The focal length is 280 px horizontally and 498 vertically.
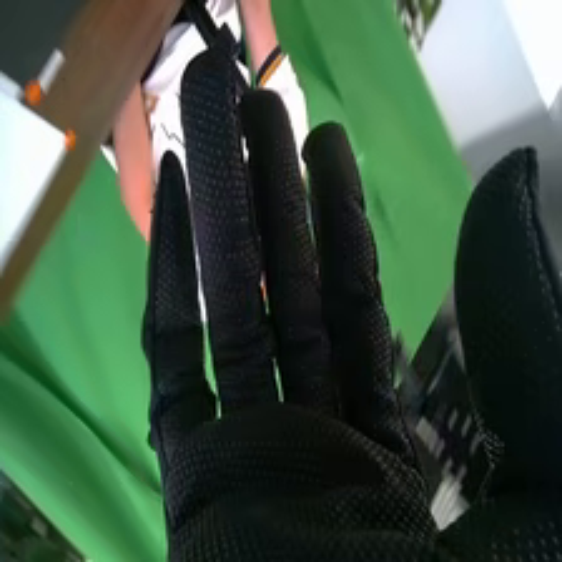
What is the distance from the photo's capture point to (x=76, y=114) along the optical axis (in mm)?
305

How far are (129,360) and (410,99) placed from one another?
1.257 m

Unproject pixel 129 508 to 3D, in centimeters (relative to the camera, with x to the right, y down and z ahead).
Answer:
(-61.5, 51.3, 111.7)

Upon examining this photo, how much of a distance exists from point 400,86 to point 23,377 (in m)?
1.578

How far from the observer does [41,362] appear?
1.042m

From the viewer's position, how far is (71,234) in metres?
1.026

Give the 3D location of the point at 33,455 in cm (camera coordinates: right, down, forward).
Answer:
(-92.0, 36.6, 103.5)

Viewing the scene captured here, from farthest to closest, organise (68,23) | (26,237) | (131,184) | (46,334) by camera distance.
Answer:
1. (46,334)
2. (131,184)
3. (26,237)
4. (68,23)

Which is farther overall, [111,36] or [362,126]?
[362,126]

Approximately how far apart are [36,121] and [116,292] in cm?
90.7

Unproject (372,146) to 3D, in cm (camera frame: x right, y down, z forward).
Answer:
(37.8, -31.7, 120.6)

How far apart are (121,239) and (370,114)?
40.31 inches

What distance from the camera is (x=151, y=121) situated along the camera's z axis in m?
0.682

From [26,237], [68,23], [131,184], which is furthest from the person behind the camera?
[131,184]

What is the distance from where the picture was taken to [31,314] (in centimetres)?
101.9

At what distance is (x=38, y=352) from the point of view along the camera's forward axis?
3.384ft

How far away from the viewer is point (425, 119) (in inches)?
46.13

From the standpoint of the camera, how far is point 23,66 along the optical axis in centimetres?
22.5

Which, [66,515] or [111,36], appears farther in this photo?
[66,515]

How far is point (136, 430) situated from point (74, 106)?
96.0 cm

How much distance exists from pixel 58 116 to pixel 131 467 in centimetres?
102.9

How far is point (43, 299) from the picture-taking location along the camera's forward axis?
3.354 ft

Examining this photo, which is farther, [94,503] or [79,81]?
[94,503]
